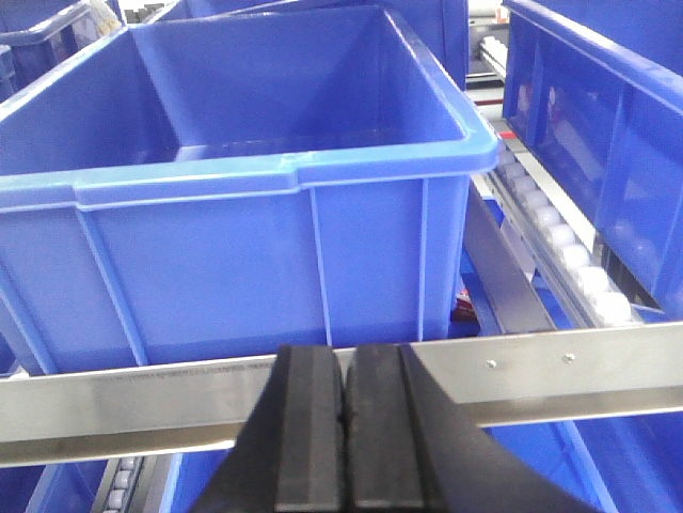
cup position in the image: Not in this picture.
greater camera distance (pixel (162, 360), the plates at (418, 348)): Not in the image.
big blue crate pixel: (247, 213)
